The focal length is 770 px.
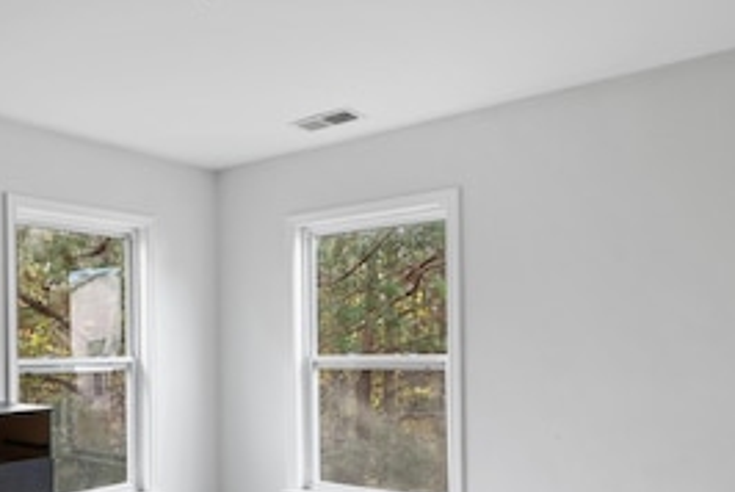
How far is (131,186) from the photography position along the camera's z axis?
4.03 m

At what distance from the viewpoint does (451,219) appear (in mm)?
3879

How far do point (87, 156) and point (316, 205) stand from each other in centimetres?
124

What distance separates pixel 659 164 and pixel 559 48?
25.5 inches

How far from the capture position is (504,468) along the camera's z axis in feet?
12.0

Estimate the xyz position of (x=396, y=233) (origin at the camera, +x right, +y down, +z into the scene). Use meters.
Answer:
(0.11, -0.05, 4.16)

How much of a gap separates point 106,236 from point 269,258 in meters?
0.93

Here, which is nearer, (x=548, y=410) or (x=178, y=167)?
(x=548, y=410)

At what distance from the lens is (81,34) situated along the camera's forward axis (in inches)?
103

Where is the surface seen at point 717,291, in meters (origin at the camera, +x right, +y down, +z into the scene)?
(1.24, 0.20, 3.32)

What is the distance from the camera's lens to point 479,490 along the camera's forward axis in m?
3.69

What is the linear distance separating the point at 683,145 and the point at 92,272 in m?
2.65

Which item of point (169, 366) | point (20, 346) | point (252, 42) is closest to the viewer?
point (252, 42)

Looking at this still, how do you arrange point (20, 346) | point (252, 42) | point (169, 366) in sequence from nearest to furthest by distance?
point (252, 42)
point (20, 346)
point (169, 366)

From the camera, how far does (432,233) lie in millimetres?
4047

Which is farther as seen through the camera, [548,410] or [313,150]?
[313,150]

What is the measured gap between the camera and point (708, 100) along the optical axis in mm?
3398

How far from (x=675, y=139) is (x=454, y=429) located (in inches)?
58.2

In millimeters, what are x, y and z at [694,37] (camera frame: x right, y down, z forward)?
(1072, -690, 3223)

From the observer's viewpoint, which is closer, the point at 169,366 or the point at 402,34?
the point at 402,34

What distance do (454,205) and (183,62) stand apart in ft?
4.96

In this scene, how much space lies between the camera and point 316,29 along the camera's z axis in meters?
2.79

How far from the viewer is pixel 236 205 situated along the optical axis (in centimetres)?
455
